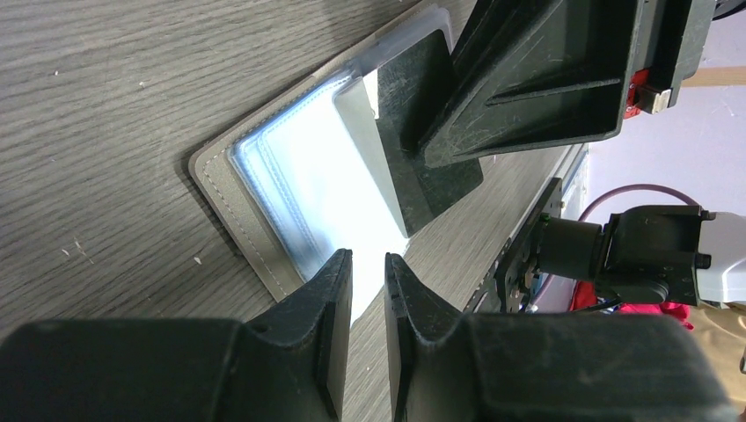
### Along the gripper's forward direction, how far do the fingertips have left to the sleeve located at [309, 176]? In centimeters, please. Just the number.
1.8

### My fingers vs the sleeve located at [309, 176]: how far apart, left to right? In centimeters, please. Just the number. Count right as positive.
-2.1

